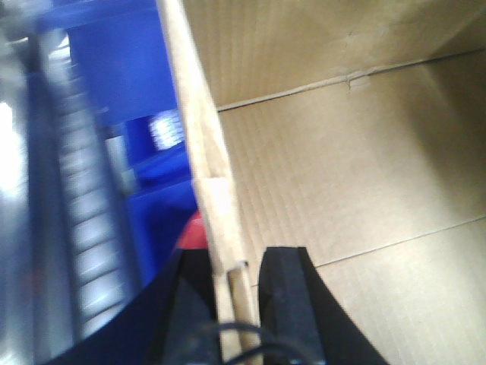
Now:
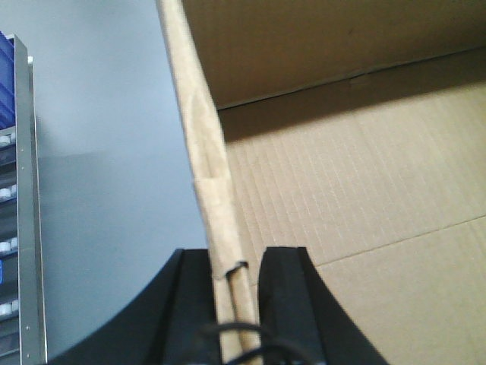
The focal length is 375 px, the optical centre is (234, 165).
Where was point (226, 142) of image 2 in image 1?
[227, 142]
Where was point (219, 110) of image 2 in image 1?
[220, 111]
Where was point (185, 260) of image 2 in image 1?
on the gripper
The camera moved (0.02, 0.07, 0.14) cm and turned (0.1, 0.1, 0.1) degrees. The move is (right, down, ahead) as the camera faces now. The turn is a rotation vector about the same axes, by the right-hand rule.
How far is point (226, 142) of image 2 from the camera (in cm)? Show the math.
In image 1: (227, 142)
Lens distortion: small
Corrected for the turn = (227, 142) rotated by (-0.1, -0.1, -0.1) degrees = (226, 143)
Shift in y = 143 - 142 = 1 px, too small to triangulate
Depth ≈ 31.9 cm
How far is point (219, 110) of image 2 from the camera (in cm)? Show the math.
In image 1: (220, 111)
Lens distortion: small
Corrected for the turn = (220, 111) rotated by (-0.1, -0.1, -0.1) degrees = (219, 112)
Shift in y = 112 - 110 = 2 px, too small to triangulate
Depth ≈ 32.2 cm
